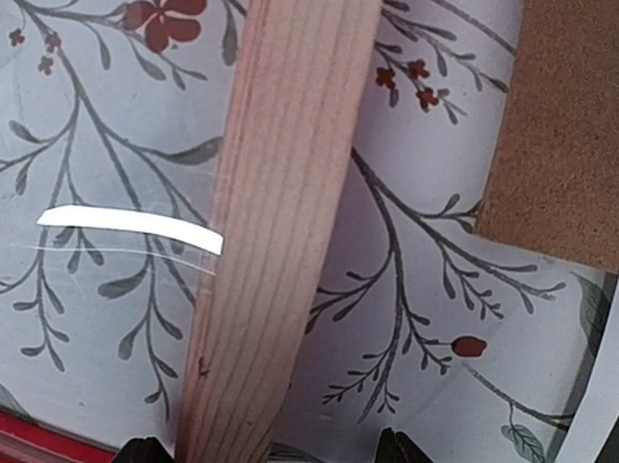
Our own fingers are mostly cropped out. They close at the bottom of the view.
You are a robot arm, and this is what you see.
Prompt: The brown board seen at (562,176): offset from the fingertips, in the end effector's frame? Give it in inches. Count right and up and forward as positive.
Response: +2.3, +2.6, +0.3

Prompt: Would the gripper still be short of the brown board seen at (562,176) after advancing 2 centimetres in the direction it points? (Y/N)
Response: N

